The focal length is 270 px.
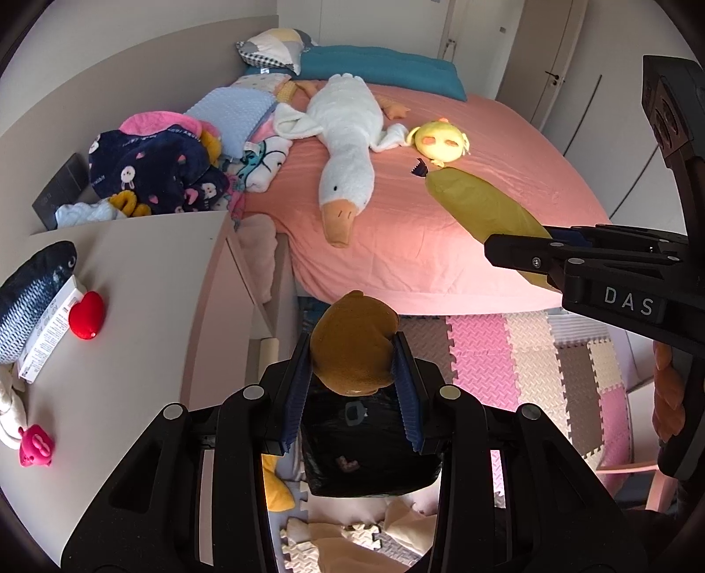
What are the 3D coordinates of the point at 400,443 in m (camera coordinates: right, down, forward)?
(0.146, 0.519, 0.744)

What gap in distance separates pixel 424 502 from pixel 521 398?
544mm

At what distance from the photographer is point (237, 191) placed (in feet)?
1.883

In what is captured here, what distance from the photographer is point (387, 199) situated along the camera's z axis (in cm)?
70.9

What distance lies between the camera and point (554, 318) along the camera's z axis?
43.20 inches

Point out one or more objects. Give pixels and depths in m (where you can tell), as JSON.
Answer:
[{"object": "white cabinet", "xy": [146, 282], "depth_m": 0.201}, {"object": "wrapper", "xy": [480, 203], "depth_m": 0.129}, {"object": "red heart", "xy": [86, 315]}, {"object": "fish toy", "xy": [35, 287]}, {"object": "black plastic bag", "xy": [365, 445], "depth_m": 0.739}, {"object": "brown plush toy", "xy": [352, 347], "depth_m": 0.105}]

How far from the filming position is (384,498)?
0.673 metres

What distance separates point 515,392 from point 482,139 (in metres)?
1.119

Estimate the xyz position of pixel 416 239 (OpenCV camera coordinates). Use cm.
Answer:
(16.6, -10.9, 71.1)

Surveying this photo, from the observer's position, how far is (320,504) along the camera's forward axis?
0.645 metres

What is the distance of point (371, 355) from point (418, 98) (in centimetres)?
161.8

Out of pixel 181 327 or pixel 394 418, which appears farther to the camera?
pixel 394 418

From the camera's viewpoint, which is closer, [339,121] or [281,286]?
[281,286]

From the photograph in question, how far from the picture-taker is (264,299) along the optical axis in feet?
1.795

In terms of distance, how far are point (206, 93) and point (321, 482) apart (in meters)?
1.494

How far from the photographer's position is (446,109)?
1.212 m

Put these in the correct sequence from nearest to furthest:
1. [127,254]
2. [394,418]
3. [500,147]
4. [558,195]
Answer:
[127,254], [394,418], [558,195], [500,147]

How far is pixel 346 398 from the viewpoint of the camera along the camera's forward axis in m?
0.822
